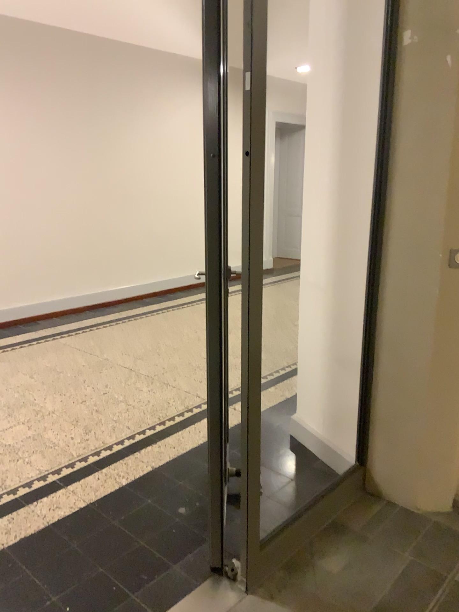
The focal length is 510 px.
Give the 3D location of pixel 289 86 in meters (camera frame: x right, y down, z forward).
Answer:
(0.45, -1.59, 3.79)

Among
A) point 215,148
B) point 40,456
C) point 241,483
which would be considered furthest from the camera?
point 40,456

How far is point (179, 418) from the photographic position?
3219 mm

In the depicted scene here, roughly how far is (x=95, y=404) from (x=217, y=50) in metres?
2.52

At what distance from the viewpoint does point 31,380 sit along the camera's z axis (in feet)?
12.6

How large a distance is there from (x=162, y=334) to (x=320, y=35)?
122 inches

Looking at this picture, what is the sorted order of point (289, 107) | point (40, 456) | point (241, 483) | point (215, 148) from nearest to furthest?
point (215, 148) → point (241, 483) → point (40, 456) → point (289, 107)

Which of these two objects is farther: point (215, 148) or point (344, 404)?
point (344, 404)

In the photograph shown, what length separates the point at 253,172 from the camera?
5.67 feet

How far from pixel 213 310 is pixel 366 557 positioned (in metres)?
1.20

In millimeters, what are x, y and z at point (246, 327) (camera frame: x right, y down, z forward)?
(61, 97, 1743)

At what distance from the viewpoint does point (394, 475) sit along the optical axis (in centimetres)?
240

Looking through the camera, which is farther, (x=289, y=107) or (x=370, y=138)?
(x=289, y=107)

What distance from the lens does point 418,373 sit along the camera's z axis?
222 centimetres

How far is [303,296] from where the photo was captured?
8.93 feet

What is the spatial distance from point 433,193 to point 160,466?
73.7 inches

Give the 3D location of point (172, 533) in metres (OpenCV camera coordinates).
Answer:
(-0.24, 1.00, 2.18)

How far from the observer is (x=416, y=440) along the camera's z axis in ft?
7.55

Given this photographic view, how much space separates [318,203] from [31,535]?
205cm

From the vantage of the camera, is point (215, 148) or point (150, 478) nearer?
point (215, 148)

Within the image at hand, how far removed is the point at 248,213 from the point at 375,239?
750mm

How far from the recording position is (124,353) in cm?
439

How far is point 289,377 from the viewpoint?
1.87m
